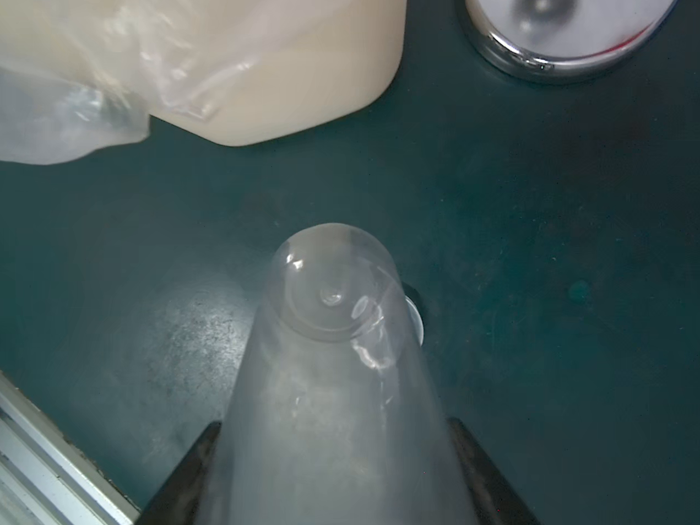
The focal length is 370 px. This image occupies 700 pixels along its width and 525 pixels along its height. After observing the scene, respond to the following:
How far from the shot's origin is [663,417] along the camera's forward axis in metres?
0.27

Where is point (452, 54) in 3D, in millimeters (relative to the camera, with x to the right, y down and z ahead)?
(80, -153, 286)

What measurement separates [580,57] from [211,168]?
291mm

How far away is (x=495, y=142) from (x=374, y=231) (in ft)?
0.36

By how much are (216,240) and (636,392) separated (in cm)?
32.9

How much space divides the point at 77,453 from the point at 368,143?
0.36m

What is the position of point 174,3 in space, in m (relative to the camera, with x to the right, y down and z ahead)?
(-0.042, -0.058, 0.082)

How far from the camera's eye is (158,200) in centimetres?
32.2

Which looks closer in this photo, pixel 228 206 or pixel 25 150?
pixel 25 150

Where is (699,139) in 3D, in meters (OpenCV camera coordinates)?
(0.240, -0.080, 0.265)

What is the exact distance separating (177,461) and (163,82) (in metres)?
0.32

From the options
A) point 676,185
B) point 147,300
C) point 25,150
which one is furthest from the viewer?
point 147,300

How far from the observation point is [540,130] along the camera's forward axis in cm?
27.9

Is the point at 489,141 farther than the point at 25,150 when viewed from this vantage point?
Yes

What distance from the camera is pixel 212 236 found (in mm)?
315

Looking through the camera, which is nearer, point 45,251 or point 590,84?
point 590,84

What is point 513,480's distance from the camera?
28.4cm

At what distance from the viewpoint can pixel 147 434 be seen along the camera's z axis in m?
0.32

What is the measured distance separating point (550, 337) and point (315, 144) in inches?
8.78

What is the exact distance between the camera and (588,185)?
0.28 metres

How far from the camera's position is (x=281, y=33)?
0.10 m

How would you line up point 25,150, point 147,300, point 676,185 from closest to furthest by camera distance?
point 25,150 < point 676,185 < point 147,300

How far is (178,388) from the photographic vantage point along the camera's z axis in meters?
0.32
